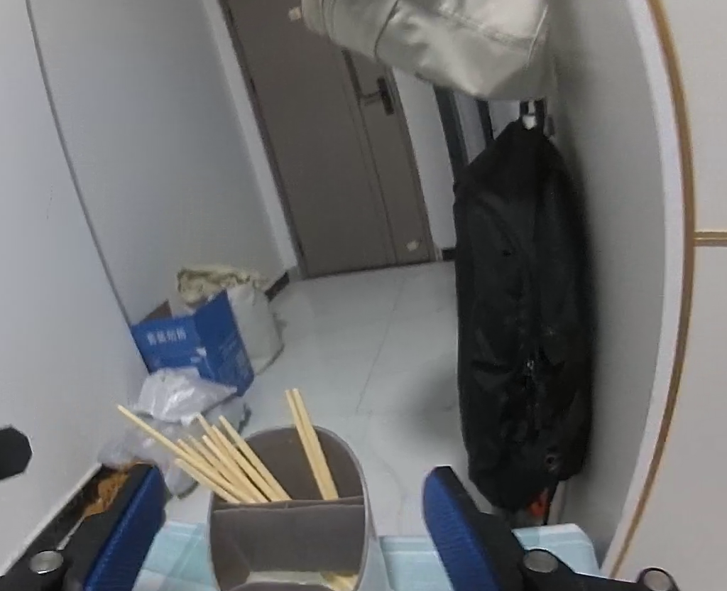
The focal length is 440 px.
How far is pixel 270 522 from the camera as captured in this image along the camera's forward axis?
25.3 cm

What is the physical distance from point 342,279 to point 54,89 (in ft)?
6.251

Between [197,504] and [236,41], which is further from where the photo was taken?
[236,41]

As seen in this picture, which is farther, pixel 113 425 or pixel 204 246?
pixel 204 246

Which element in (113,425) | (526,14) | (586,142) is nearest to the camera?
(526,14)

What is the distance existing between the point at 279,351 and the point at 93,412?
839 millimetres

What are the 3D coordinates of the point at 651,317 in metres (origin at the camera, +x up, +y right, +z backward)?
(-0.007, 0.210, -0.268)

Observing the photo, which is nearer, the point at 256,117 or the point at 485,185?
the point at 485,185

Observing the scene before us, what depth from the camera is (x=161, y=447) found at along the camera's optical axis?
42.72 inches

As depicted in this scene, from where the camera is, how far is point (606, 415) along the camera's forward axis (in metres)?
0.398

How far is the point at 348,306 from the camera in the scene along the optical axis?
2.204 meters

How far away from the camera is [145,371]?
1.425 m

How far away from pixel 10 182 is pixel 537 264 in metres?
1.340

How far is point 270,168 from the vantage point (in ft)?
8.418

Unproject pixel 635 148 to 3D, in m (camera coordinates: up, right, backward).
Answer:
(0.105, 0.188, -0.247)

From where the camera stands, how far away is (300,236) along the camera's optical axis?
2.746 metres

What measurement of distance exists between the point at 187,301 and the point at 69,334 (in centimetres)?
55.2

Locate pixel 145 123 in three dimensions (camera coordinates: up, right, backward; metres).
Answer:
(0.772, -0.892, -1.606)

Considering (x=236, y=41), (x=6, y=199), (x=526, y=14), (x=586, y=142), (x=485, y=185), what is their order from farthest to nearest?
(x=236, y=41) → (x=6, y=199) → (x=485, y=185) → (x=586, y=142) → (x=526, y=14)

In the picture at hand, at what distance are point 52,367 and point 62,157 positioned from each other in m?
0.703

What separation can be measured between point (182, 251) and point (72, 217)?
61.8cm

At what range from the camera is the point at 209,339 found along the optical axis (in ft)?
4.561

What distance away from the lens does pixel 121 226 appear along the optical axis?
1420mm
